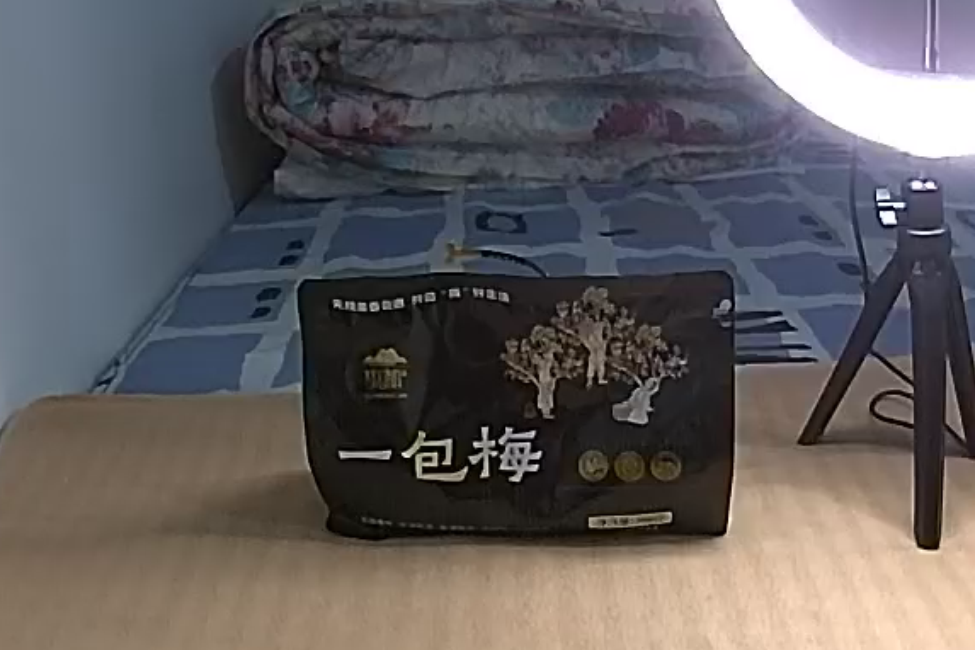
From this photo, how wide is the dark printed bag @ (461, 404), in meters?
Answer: 0.142 m
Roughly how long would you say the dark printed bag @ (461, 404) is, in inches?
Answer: 9.2 in
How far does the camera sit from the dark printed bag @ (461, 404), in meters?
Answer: 0.569 m
